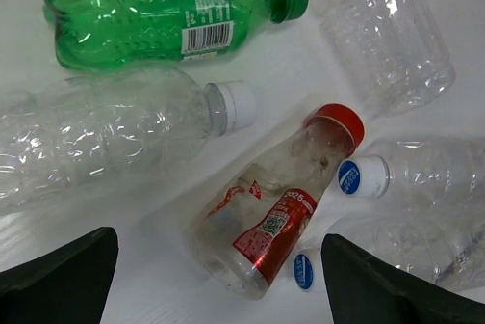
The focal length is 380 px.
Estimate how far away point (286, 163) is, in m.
0.245
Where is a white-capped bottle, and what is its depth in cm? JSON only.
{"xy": [479, 172], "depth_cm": 29.7}
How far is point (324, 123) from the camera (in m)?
0.268
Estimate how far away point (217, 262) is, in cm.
21.8
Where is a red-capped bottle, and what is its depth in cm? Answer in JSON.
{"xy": [248, 232], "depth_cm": 21.3}
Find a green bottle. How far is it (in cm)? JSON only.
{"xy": [118, 14], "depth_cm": 18.9}
